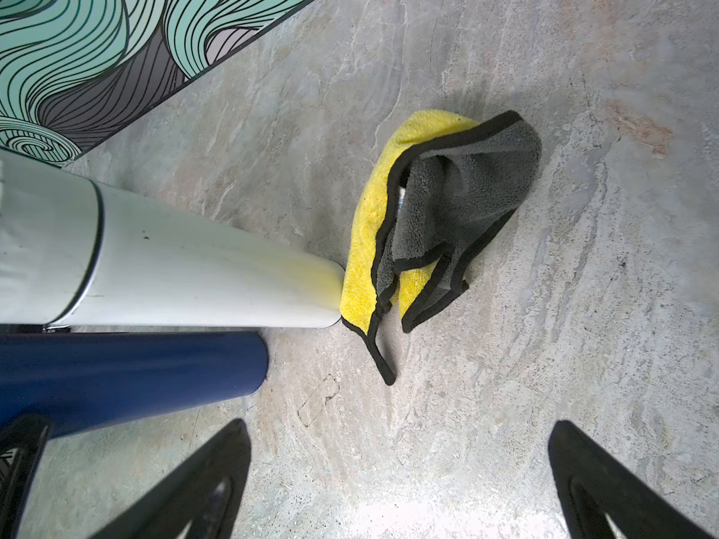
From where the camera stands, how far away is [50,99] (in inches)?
24.14

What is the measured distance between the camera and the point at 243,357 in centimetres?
32.2

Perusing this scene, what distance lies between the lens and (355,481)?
273 millimetres

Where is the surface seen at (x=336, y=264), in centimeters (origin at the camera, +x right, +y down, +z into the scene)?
(-2.0, -0.4, 30.8)

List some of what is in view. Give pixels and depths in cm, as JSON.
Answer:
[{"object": "cloth", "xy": [423, 210], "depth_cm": 19.9}]

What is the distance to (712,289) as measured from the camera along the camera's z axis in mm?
168

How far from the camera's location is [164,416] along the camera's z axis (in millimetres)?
417

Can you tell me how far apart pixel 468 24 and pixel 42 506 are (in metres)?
0.833

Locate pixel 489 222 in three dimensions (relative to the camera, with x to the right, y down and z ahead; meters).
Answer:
(0.106, -0.035, 0.234)

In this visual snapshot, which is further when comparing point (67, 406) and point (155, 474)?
point (155, 474)

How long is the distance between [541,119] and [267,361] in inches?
13.53

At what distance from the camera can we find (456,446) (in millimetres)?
234

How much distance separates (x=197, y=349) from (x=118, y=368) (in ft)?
0.188

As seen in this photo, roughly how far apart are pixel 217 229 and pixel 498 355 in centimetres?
21.7

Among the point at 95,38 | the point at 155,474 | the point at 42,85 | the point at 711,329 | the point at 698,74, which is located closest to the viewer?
the point at 711,329

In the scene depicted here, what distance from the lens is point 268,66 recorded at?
1.402 ft

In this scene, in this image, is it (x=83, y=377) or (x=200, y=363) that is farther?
(x=200, y=363)

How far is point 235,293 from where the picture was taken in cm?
20.2
